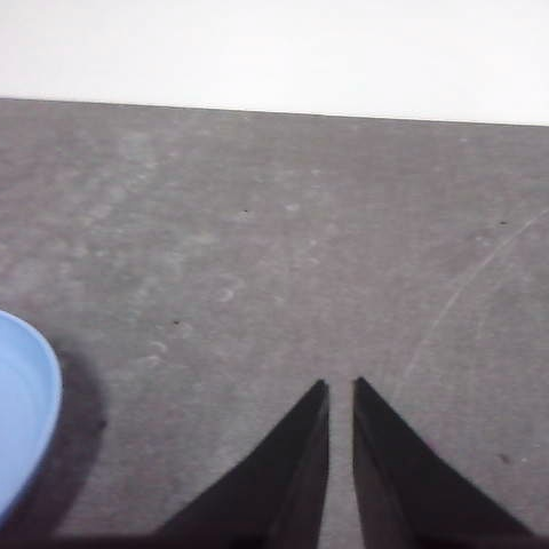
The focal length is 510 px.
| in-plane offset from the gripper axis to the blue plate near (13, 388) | Left 16.6 cm, then down 7.7 cm |
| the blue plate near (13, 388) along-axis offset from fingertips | 12.0 cm |
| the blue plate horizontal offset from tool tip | Left 16.6 cm |
